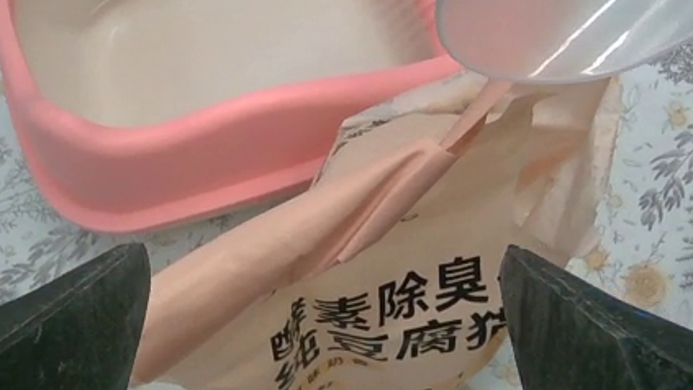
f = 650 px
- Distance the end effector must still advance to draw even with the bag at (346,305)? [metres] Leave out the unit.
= 0.043
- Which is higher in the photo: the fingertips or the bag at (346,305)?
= the fingertips
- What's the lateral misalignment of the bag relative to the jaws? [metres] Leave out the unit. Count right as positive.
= 0.007
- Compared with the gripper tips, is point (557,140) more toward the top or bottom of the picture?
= top
